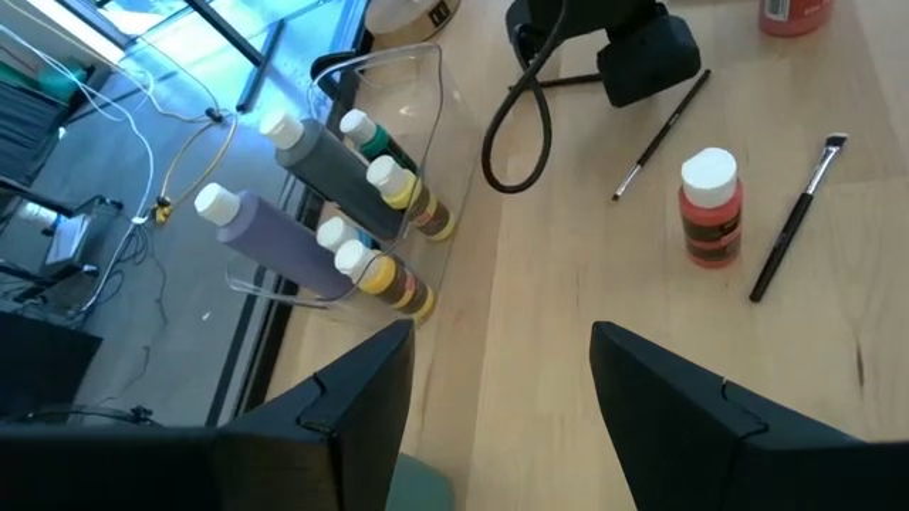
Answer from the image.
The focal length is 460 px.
fingertip centering move for the soft-tipped brush at <838, 139> ... right by 25.1 centimetres; up by 2.6 centimetres
the lilac bottle lateral displacement from the jaws ... left by 17.3 centimetres
Image-frame vertical shift to point the fingers at the white cap at <708, 171> ... up
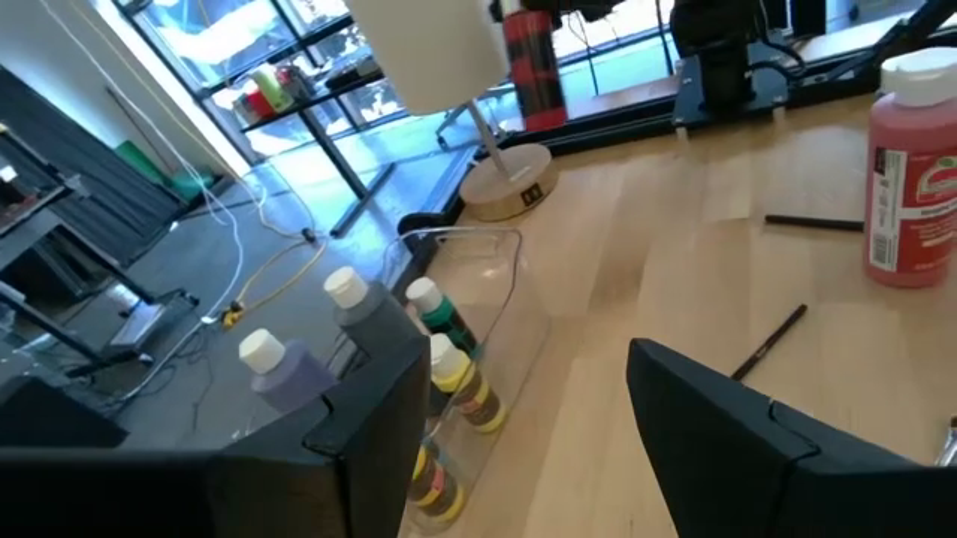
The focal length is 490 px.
fingertip centering move for the red paint bottle at <912, 156> ... right by 24.7 centimetres; up by 2.4 centimetres
the white cap at <918, 73> lateral displacement from the jaws ... right by 23.4 centimetres
Image-frame vertical shift to point the fingers at the white cap at <918, 73> ... up
